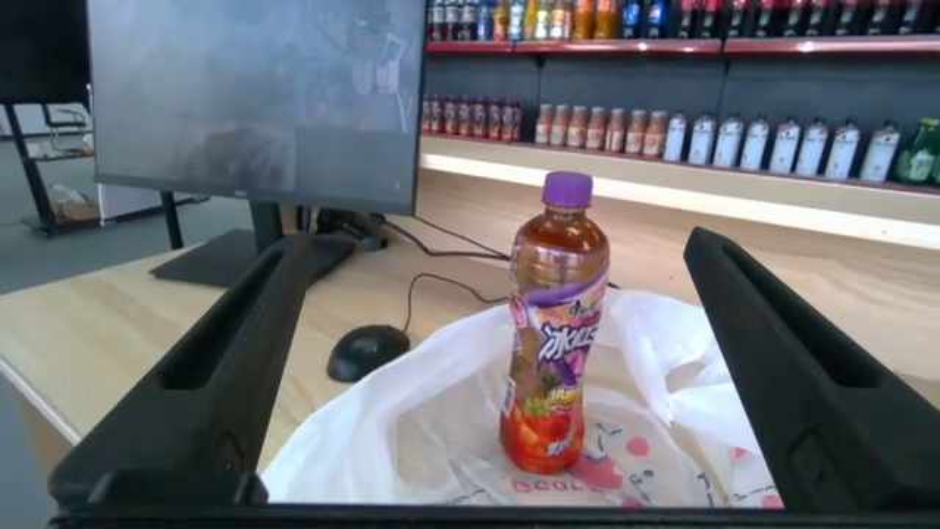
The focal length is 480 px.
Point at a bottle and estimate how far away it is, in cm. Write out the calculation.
Position in the image: (560, 263)
Opposite edges: (513, 318), (596, 327)
Apparent span = sqrt((596 - 513)^2 + (327 - 318)^2) = 83 px
True span: about 5.5 cm
Distance from the camera = focal length * true span / apparent span = 480 * 5.5 / 83 = 31.8 cm
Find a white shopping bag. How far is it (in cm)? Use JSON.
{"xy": [397, 445], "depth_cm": 36.8}
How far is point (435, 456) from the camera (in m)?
0.374
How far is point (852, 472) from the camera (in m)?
0.068
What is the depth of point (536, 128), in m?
2.075
